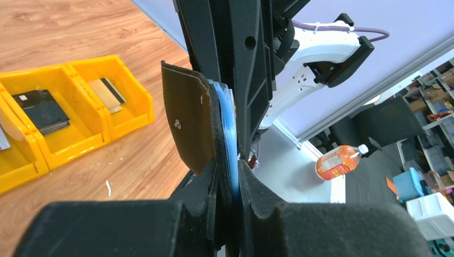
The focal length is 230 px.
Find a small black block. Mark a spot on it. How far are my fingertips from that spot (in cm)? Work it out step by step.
Where the fingertips would meet: pixel (230, 159), depth ≈ 14.9 cm
Small black block: pixel (40, 110), depth ≈ 44.4 cm
Ahead = object depth - fingertip depth = 44.4 - 14.9 = 29.5 cm
Right of the fingertips ≈ -37.0 cm
Down from the fingertips ≈ -5.9 cm
Distance = √(ahead² + right² + down²) = √(29.5² + (-37.0)² + (-5.9)²) = 47.7 cm
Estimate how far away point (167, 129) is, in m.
0.629
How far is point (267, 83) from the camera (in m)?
0.198
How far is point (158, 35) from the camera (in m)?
0.816
